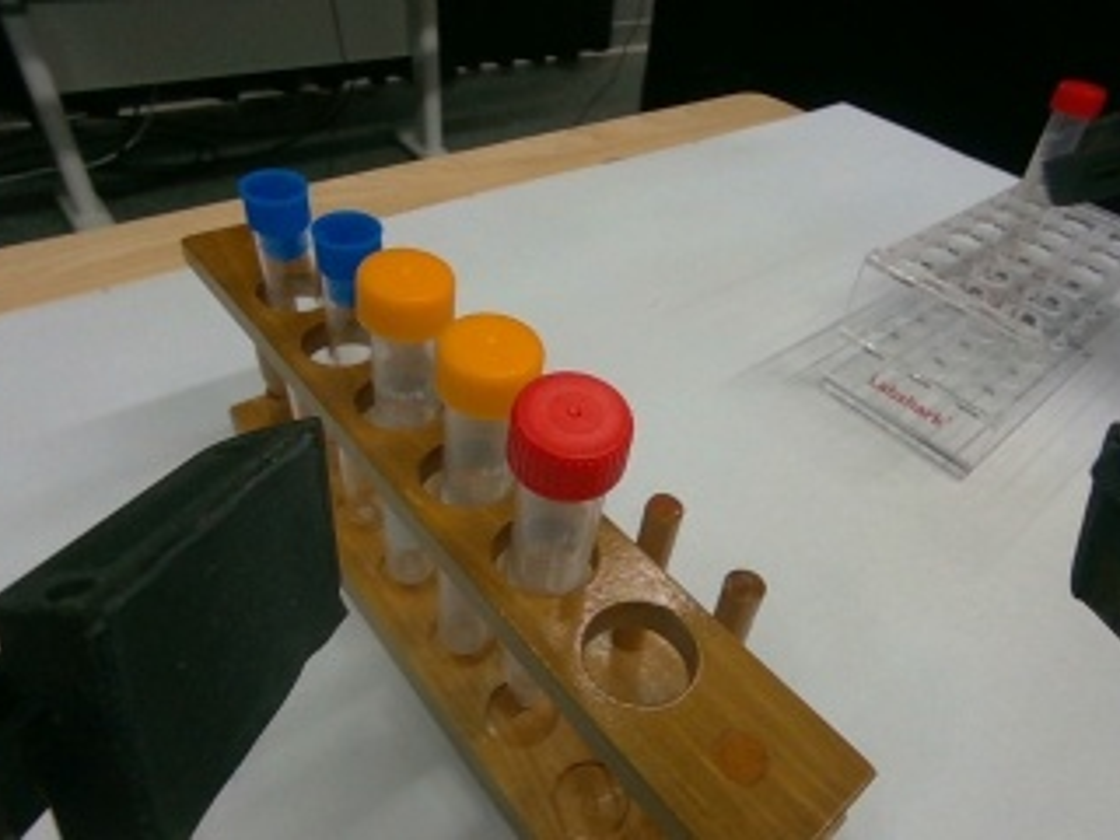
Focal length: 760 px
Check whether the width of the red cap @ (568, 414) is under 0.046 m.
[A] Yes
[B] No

A

